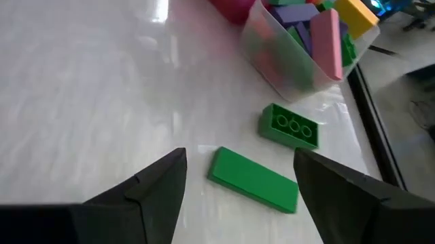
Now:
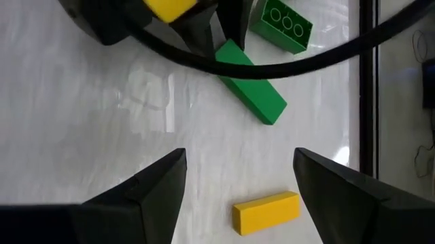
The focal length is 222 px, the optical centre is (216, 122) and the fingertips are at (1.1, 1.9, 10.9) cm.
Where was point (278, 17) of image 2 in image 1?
[285, 122]
